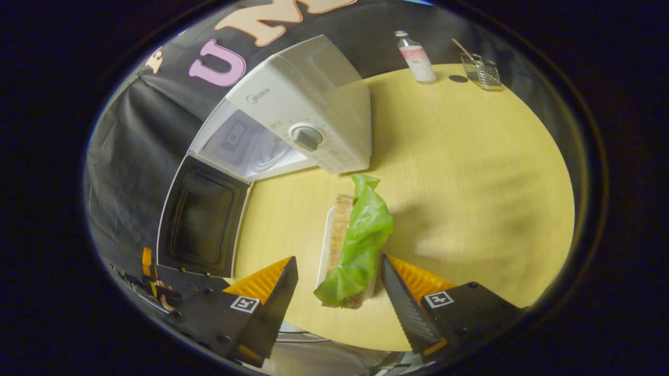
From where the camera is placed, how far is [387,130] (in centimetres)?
30.5

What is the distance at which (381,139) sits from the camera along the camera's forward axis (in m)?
0.304

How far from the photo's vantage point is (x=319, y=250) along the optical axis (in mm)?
285

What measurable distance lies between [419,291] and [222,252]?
1.681 ft

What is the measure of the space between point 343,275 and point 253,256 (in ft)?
1.218

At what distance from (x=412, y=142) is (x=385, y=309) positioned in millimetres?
307

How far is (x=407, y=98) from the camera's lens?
1.003 ft

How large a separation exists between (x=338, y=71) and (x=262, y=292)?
0.353 meters

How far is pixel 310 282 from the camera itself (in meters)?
0.264

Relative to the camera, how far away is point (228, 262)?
0.392m

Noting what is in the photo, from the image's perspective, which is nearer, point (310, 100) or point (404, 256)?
point (310, 100)

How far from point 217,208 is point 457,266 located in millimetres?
558

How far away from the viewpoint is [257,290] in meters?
0.082

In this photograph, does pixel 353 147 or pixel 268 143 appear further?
pixel 268 143

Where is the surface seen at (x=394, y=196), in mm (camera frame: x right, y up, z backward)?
(90, -8, -247)

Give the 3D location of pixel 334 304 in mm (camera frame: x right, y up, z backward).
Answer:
(-1, -102, -106)

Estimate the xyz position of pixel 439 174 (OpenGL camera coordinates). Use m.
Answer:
(0.156, 0.031, -0.218)

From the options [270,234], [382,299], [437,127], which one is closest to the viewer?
[382,299]

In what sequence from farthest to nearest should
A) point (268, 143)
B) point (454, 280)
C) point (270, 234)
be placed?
point (268, 143) → point (270, 234) → point (454, 280)

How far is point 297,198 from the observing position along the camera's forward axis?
0.372 meters

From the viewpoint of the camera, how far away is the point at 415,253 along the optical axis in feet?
0.642

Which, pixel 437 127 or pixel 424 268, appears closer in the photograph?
pixel 424 268

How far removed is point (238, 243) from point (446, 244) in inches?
20.86
